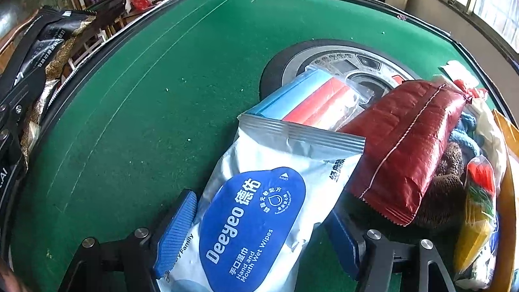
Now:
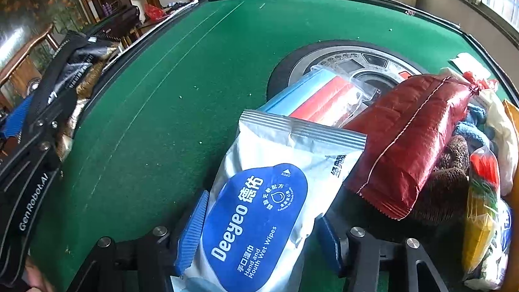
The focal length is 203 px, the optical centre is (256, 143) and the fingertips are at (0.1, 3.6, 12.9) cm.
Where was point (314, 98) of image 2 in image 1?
[311, 99]
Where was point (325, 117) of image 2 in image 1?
[322, 119]
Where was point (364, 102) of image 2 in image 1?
[361, 105]
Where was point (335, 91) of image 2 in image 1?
[332, 93]
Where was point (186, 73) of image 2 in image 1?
[172, 65]
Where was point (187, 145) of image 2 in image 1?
[174, 142]
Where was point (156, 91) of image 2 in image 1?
[140, 83]
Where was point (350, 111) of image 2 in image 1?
[347, 113]
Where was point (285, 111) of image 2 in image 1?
[281, 112]
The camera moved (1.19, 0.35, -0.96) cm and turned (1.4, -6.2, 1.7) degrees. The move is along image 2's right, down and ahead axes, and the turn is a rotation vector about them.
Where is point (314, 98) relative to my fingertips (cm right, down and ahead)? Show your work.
In image 1: (311, 99)
Lens distortion: small
Without the rotation = (311, 99) rotated by (-1.4, 6.2, -1.7) degrees = (334, 101)
Disparity in x = 334 - 314 = 20 px
Pixels from centre = 334 - 256 = 78 px
Depth = (focal length × move right - pixels from centre × move ahead) / disparity = (203 × 1.19 - 78 × (-0.96)) / 20 = (241.57 - (-74.88)) / 20 = 316.45 / 20 = 15.8 cm
Right of the camera ≈ 4.7 cm
Down from the camera ≈ -3.7 cm
Offset = (right, down, depth) - fingertips = (4.7, -3.7, 15.8) - (0.1, 3.6, 12.9) = (4.6, -7.3, 2.9) cm
Would the fingertips close on that exact spot? no
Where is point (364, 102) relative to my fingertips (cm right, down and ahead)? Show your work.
In image 1: (361, 105)
Lens distortion: large, but it has little effect on this depth
Without the rotation = (361, 105) rotated by (-1.4, 6.2, -1.7) degrees = (389, 104)
Disparity in x = 389 - 364 = 25 px
Pixels from centre = 389 - 256 = 133 px
Depth = (focal length × move right - pixels from centre × move ahead) / disparity = (203 × 1.19 - 133 × (-0.96)) / 25 = (241.57 - (-127.68)) / 25 = 369.25 / 25 = 14.8 cm
Right of the camera ≈ 9.0 cm
Down from the camera ≈ -3.4 cm
Offset = (right, down, depth) - fingertips = (9.0, -3.4, 14.8) - (0.1, 3.6, 12.9) = (8.9, -7.0, 1.9) cm
Would the fingertips close on that exact spot? no
